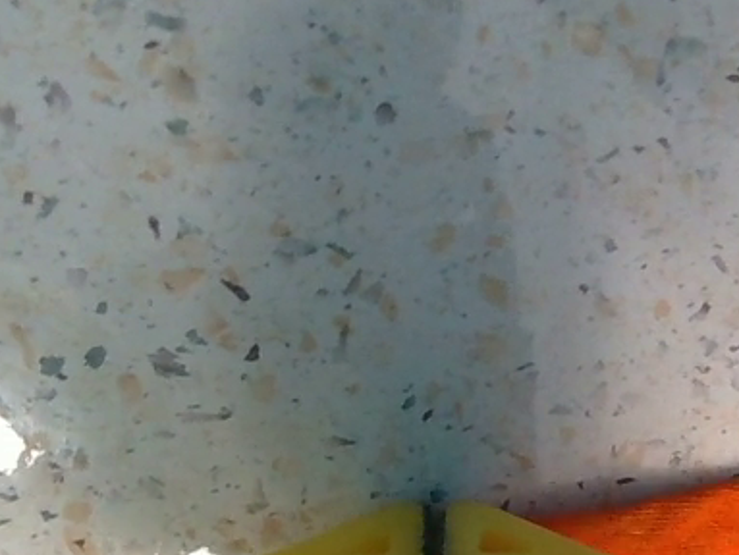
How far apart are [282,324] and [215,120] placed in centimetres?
2.3

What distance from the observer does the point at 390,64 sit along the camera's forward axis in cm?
7.8

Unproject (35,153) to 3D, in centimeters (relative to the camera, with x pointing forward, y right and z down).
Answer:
(7.8, -3.4, -1.3)

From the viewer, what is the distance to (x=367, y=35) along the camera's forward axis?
0.253 ft

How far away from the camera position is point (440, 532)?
8.0cm

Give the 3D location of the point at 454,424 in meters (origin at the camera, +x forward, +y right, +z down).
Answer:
(0.090, 0.010, 0.018)

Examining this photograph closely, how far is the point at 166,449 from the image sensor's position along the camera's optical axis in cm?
8.8

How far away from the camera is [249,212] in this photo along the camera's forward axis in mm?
81

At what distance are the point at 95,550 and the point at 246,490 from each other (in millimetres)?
19

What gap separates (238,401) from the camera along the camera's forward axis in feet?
0.29

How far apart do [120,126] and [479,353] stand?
46 mm

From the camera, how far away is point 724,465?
94 mm

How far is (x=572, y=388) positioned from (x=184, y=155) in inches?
2.04

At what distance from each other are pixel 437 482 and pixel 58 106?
0.06 m

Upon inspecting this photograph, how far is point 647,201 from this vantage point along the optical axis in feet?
0.27

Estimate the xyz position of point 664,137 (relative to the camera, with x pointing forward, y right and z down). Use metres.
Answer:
(0.082, 0.033, -0.016)

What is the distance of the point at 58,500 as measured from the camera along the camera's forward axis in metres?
0.09
